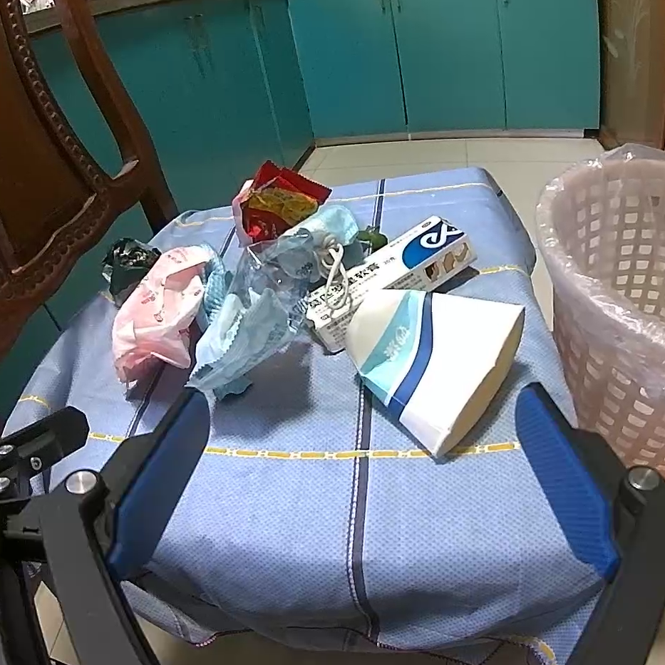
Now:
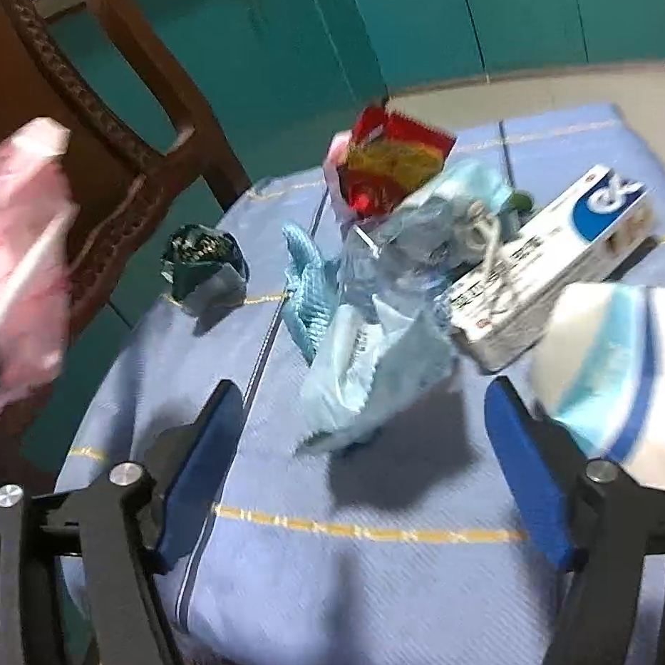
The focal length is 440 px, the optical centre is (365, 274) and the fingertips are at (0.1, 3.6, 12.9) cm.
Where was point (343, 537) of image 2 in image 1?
[218, 455]
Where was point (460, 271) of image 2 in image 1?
[318, 284]
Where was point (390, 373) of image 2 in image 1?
[248, 328]
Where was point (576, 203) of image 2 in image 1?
[410, 241]
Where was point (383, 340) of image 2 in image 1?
[247, 311]
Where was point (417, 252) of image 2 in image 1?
[288, 268]
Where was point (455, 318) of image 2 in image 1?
[308, 314]
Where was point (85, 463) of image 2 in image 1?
[32, 407]
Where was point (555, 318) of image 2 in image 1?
[363, 308]
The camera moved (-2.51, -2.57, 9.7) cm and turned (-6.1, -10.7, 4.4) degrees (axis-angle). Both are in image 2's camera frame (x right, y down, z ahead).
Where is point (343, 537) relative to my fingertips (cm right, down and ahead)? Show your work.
Match in image 1: (218, 455)
Lens distortion: too large to triangulate
Depth ≈ 16.6 cm
Right of the camera ≈ -0.9 cm
Down from the camera ≈ 11.4 cm
Offset = (right, down, depth) - fingertips = (-0.9, 11.4, 16.6) - (0.1, 3.6, 12.9) = (-1.0, 7.8, 3.7) cm
Between the fingers? no
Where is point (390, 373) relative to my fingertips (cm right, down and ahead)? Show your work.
Match in image 1: (248, 328)
Lens distortion: small
With the camera's turn undone = (248, 328) rotated by (6.1, 10.7, -4.4) degrees = (336, 285)
Shift in y = 285 - 373 = -88 px
Pixels from centre = 285 - 274 = 11 px
Depth = (focal length × move down - pixels from centre × move ahead) / shift = (440 × (-2.57) - 11 × 9.7) / (-88) = (-1130.8 - 106.7) / (-88) = -1237.5 / (-88) = 14.1 cm
Right of the camera = (x - centre x) × depth / focal length = (390 - 365) × 14.1 / 440 = 0.8 cm
Down from the camera = (y - centre y) × depth / focal length = (373 - 274) × 14.1 / 440 = 3.2 cm
Offset = (right, down, depth) - fingertips = (0.8, 3.2, 14.1) - (0.1, 3.6, 12.9) = (0.7, -0.4, 1.2) cm
Between the fingers? maybe
